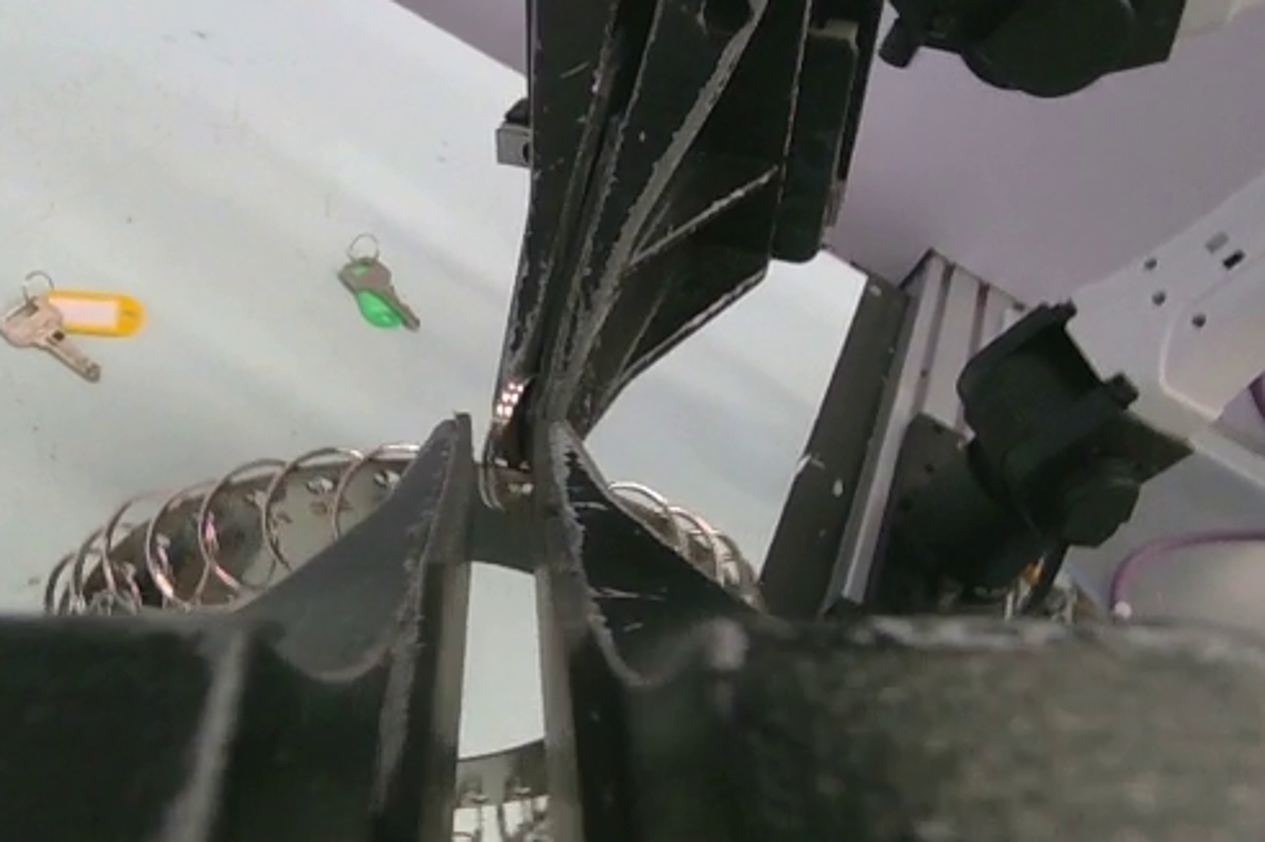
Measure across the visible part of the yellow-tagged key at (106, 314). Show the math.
Actual size ≈ 3.6 cm
Edge pixels: (59, 312), (141, 317)
Apparent size = √((141 − 59)² + (317 − 312)²) = 82 px
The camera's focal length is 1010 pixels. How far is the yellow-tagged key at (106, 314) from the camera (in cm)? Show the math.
Distance = focal length × actual size / apparent size = 1010 × 3.6 / 82 = 44.3 cm
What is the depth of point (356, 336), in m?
0.517
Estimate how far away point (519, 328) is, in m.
0.169
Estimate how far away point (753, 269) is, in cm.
21.0
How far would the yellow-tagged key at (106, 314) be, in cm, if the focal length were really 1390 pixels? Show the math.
Distance = focal length × actual size / apparent size = 1390 × 3.6 / 82 = 61.0 cm
